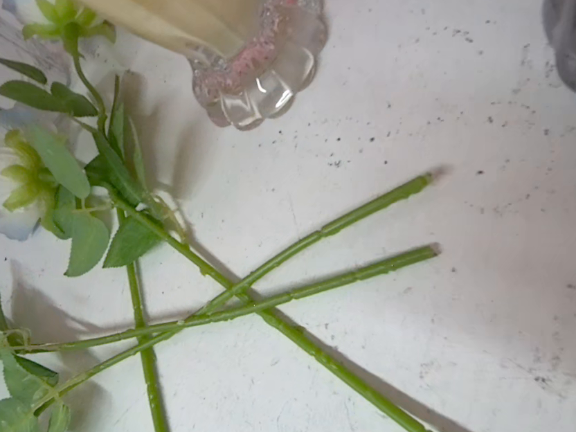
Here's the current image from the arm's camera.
- If I'm looking through this camera, how far away is the spot at pixel (486,56)? Tell me briefly.
- Looks like 226 millimeters.
- The spot at pixel (379,389) from the spot at pixel (311,311), distance? Tell me briefly.
- The distance is about 51 millimeters.
- What's the depth to the spot at pixel (311,311)? Tell me briefly.
- That's 238 millimeters.
- Would you say the spot at pixel (530,299) or the spot at pixel (18,396) is farther from the camera? Tell me briefly.
- My answer is the spot at pixel (18,396).
- camera to the spot at pixel (379,389) distance pls
Tell me briefly.
- Roughly 210 millimeters.
- Q: distance between the spot at pixel (221,128) and the spot at pixel (18,396)? Tell me briefly.
- It's about 207 millimeters.
- distance from camera to the spot at pixel (221,128)? Tell me briefly.
- I'd say 307 millimeters.
- From the camera, how far is the spot at pixel (204,383)? Tell me briefly.
- Roughly 261 millimeters from the viewpoint.
